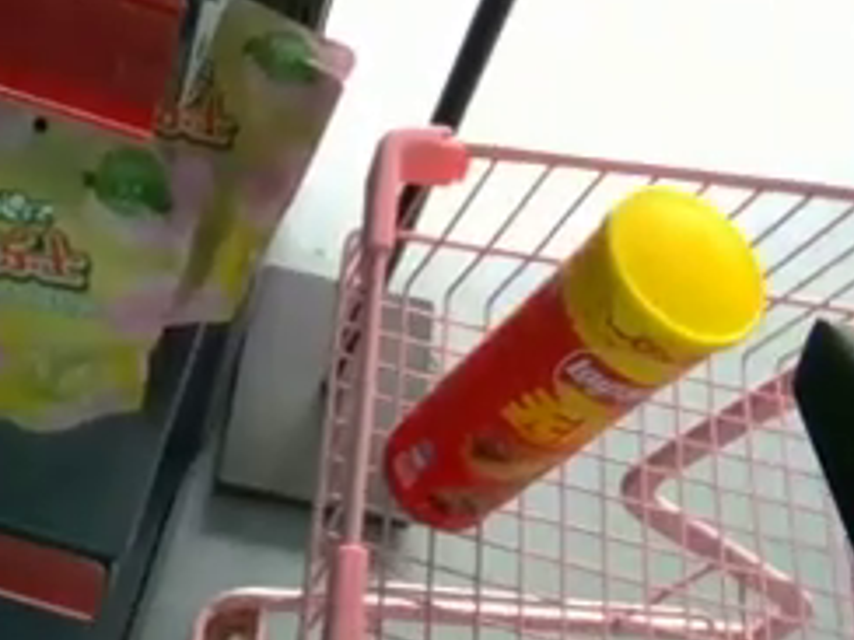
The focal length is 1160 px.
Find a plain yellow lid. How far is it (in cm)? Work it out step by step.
Pixel: (684, 260)
Opposite edges: (625, 200), (747, 335)
Span in pixels = √((747 − 625)² + (335 − 200)²) = 182 px
Real span ≈ 6.6 cm
Distance = focal length × real span ÷ span in pixels = 1160 × 6.6 ÷ 182 = 42.1 cm
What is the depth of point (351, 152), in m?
1.467
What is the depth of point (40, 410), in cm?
66.7
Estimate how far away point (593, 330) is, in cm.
43.8
